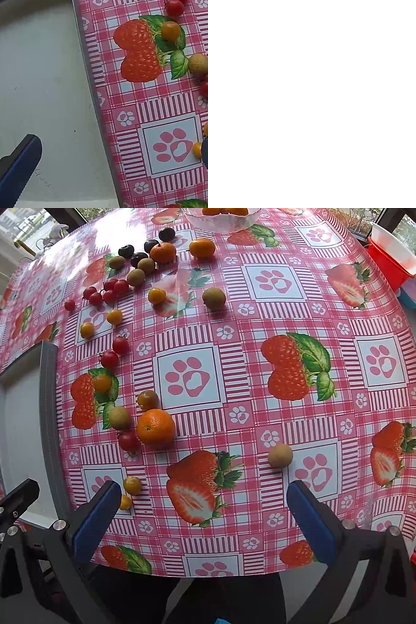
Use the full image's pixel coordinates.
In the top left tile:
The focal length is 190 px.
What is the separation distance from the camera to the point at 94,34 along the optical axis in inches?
8.67

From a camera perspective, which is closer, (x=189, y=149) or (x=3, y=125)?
(x=189, y=149)

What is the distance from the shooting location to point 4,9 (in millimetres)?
220

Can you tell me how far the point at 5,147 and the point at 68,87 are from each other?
0.439ft

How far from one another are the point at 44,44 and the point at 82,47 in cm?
6.7

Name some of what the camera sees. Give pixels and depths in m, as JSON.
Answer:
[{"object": "empty grey tray", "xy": [25, 86], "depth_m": 0.237}]

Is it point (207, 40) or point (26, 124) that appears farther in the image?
point (26, 124)

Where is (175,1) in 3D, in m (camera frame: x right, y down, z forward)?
(0.081, -0.116, 0.184)

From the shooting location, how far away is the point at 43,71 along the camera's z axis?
0.231 m

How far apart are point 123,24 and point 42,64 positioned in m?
0.113

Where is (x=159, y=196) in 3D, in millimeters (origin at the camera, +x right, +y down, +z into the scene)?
(71, 125, 227)

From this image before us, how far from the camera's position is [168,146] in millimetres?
220

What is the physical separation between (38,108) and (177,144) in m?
0.177

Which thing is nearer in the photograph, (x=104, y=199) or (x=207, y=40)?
(x=207, y=40)

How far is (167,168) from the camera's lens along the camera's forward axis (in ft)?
0.729

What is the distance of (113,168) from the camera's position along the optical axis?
21.8cm

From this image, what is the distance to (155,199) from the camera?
22.8cm

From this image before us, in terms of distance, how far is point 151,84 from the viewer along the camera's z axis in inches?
8.50
